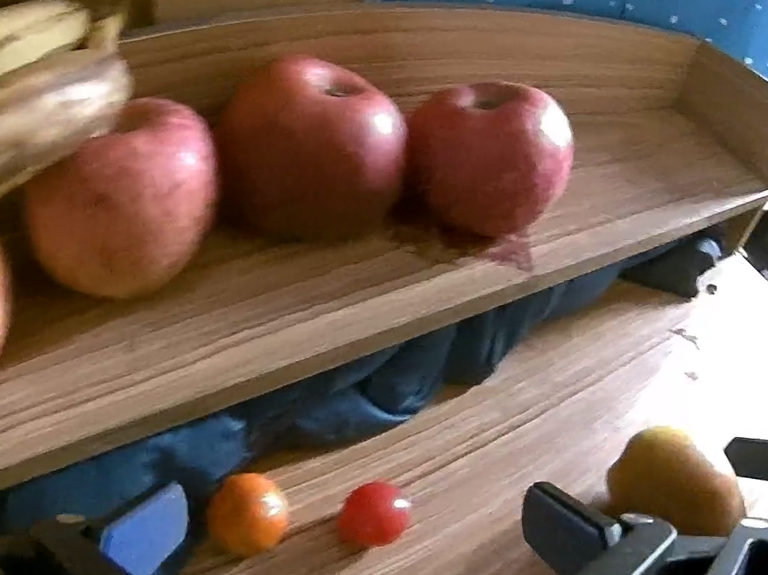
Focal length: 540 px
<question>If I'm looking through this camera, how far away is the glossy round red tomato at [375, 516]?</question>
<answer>186 mm</answer>
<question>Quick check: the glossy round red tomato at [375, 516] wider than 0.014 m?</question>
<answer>yes</answer>
